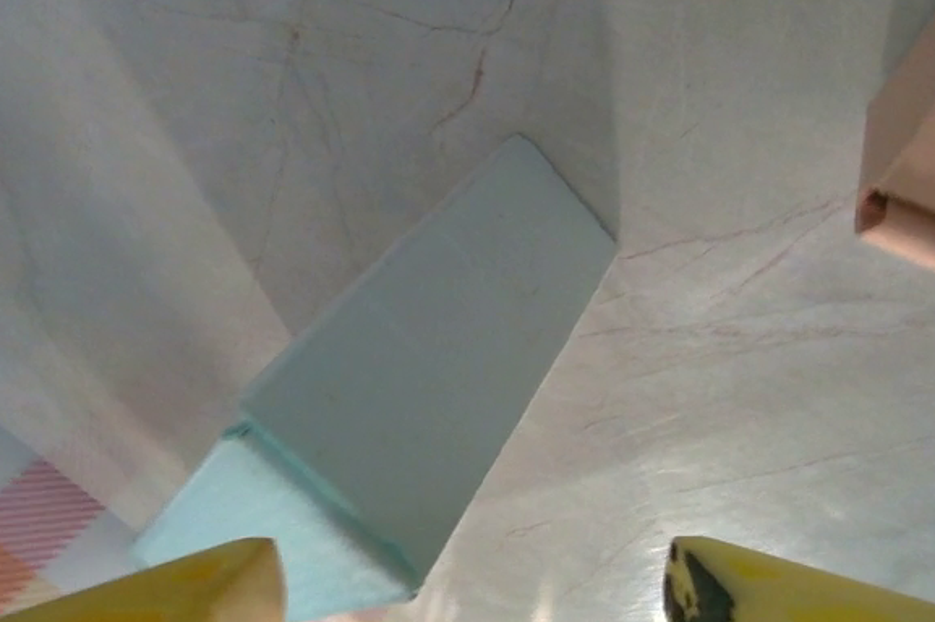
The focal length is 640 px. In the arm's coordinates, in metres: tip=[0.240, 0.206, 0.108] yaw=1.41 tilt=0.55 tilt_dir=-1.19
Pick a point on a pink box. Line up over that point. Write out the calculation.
Pink box: at (932, 151)
Where the gripper would land: (654, 231)
Error right in the image ≈ 0.040 m
Error up in the image ≈ 0.049 m
Image right, in the arm's axes = (cos(yaw), sin(yaw)) = (cos(1.41), sin(1.41)) = (0.160, 0.987)
Image up, in the arm's axes = (-sin(yaw), cos(yaw)) = (-0.987, 0.160)
Move = error right × image right + error up × image up = 0.040 × (0.160, 0.987) + 0.049 × (-0.987, 0.160) = (-0.042, 0.047) m
Target = tip + move = (0.240, 0.206) + (-0.042, 0.047) = (0.198, 0.253) m
Length of the move = √((-0.042)² + 0.047²) = 0.063 m
Already lined up (within 0.02 m)? 0.063 ≥ 0.02, so no
